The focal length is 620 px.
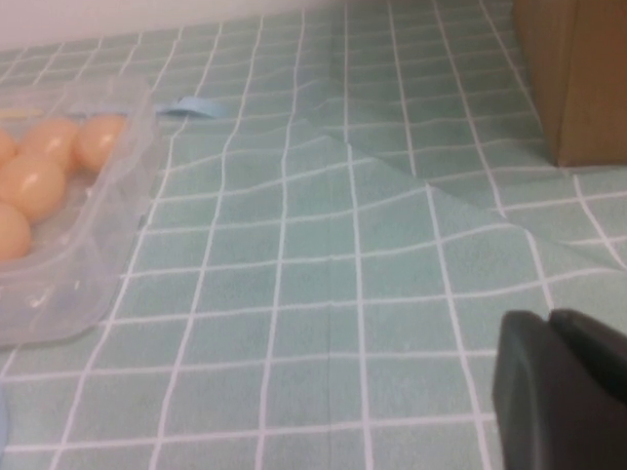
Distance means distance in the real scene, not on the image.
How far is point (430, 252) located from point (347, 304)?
61 mm

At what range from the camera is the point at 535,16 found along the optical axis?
18.90 inches

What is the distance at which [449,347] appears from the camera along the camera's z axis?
30.5 centimetres

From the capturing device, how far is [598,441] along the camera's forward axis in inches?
2.81

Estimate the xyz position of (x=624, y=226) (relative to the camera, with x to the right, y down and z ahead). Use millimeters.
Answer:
(178, -5, 362)

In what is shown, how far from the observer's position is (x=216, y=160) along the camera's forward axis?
479mm

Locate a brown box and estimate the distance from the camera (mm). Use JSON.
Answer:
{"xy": [579, 68], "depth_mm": 370}

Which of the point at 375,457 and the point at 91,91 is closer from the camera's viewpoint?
the point at 375,457

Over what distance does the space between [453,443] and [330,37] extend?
49.8 centimetres

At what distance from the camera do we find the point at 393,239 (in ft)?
1.230

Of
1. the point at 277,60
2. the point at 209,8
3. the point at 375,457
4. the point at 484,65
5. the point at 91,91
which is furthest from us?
the point at 209,8

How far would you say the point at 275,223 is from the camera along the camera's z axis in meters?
0.407

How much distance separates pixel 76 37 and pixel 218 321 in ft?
1.848

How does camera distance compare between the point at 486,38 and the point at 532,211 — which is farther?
the point at 486,38

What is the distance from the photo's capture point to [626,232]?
1.174ft

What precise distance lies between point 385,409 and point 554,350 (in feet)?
0.644

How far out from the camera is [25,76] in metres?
0.701

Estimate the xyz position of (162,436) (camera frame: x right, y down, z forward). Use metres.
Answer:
(-0.070, 0.094, 0.288)
